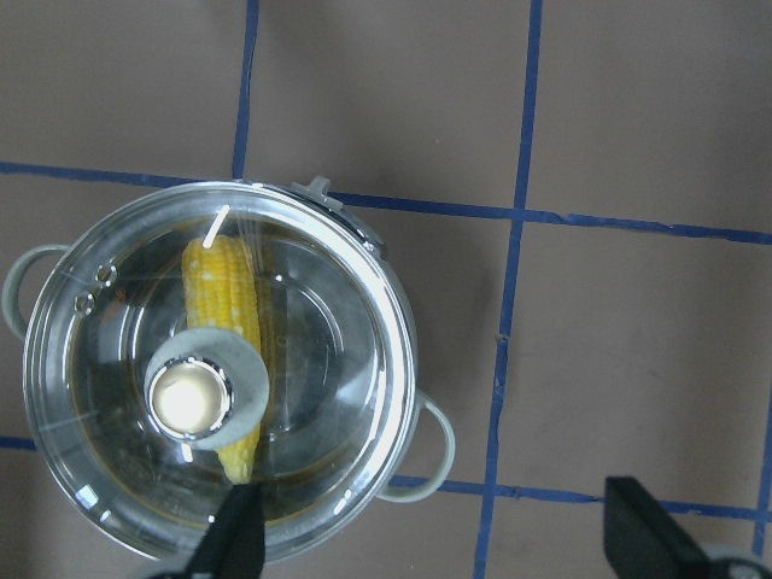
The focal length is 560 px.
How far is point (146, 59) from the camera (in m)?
0.473
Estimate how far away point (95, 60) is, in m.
0.474
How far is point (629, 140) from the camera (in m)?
0.471
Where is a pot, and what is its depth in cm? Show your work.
Location: (116, 337)
Edge pixels: (36, 439), (409, 308)
Apparent span = √((409 − 36)² + (439 − 308)²) = 395 px
Physical span ≈ 24.5 cm
Distance from the camera = focal length × physical span / apparent span = 560 × 24.5 / 395 = 34.7 cm
